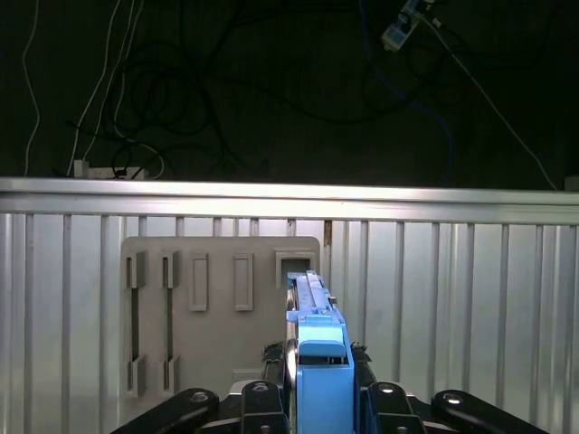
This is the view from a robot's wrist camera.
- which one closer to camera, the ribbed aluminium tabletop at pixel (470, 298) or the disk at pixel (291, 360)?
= disk
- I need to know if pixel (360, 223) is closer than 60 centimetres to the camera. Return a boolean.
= True
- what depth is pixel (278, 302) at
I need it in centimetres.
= 37.6
